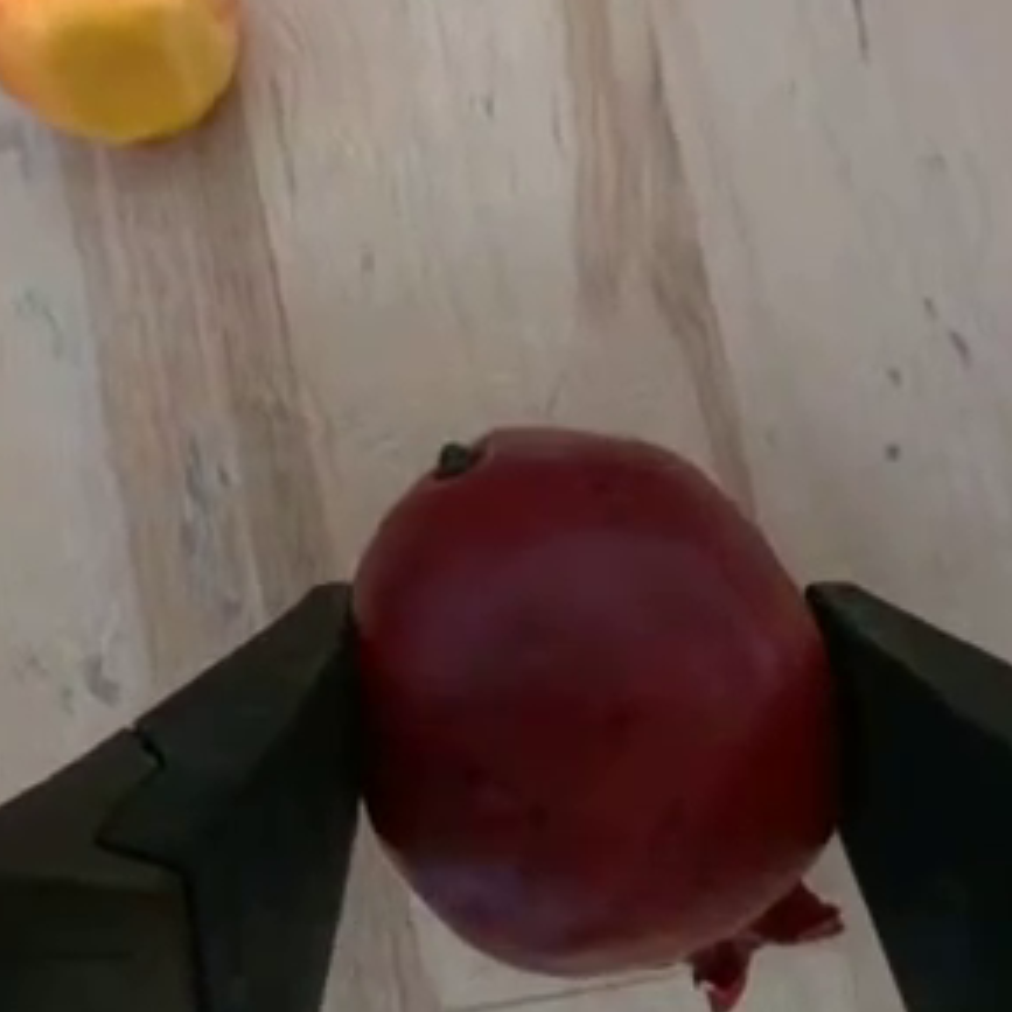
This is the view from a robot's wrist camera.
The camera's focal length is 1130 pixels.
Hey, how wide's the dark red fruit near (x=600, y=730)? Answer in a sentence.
To grasp the dark red fruit near (x=600, y=730), the gripper must open about 4 cm.
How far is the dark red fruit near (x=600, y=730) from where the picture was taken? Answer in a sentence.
The depth of the dark red fruit near (x=600, y=730) is 9 cm.
